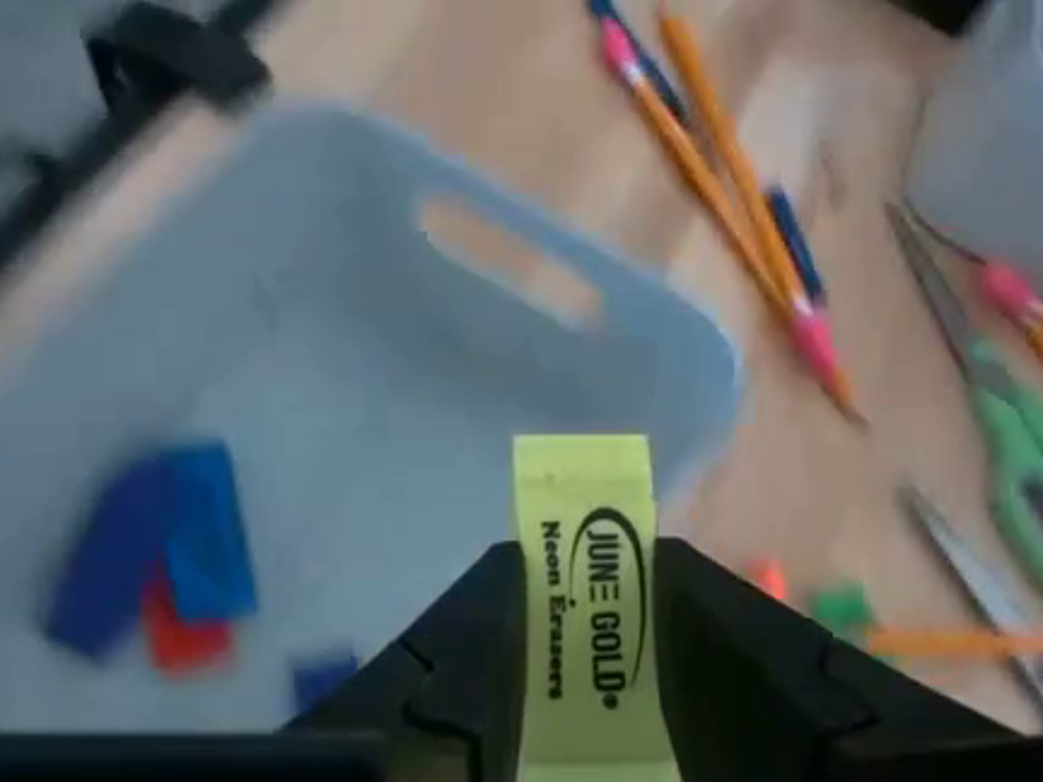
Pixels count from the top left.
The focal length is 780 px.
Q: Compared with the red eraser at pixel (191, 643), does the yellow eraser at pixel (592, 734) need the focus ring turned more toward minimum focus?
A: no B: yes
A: B
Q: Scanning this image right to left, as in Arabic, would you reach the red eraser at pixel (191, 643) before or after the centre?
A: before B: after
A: B
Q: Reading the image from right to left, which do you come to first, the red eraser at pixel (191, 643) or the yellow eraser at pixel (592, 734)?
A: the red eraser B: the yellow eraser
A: B
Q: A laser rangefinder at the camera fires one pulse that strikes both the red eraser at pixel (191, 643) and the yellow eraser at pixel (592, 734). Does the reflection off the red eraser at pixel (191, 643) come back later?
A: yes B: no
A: A
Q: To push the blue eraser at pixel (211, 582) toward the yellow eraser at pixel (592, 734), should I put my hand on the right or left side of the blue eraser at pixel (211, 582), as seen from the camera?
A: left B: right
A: A
